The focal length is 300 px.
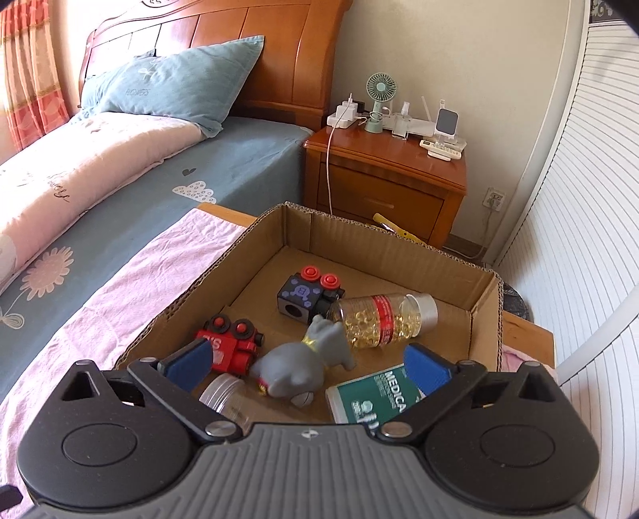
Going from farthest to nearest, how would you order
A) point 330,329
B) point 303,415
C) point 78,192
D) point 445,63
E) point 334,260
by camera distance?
1. point 445,63
2. point 78,192
3. point 334,260
4. point 330,329
5. point 303,415

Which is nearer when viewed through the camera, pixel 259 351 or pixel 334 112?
pixel 259 351

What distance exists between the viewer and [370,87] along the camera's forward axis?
2.631 ft

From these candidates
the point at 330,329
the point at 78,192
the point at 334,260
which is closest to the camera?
the point at 330,329

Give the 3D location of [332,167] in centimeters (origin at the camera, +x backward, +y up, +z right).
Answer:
(-81.3, 30.4, 6.1)

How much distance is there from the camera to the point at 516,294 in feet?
2.39

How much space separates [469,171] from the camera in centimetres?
99.5

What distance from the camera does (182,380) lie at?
96 millimetres

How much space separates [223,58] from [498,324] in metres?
1.04

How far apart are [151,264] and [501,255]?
1.30 metres

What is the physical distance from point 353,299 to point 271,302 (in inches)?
3.54

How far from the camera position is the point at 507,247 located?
106.4cm

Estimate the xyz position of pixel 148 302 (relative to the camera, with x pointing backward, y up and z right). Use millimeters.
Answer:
(-301, -32, -185)

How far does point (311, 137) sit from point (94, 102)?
1.35m

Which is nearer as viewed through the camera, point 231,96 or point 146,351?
point 146,351

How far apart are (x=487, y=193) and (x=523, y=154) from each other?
0.23 metres

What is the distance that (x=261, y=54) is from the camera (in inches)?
32.54

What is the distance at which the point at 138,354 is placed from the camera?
185mm

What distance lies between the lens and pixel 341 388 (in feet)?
0.64

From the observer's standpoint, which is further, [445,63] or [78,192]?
[445,63]

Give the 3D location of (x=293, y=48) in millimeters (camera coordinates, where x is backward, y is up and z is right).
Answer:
(-782, 756, -60)

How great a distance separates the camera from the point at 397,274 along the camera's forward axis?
12.40 inches

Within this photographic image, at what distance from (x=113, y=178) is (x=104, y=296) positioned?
43.7 cm
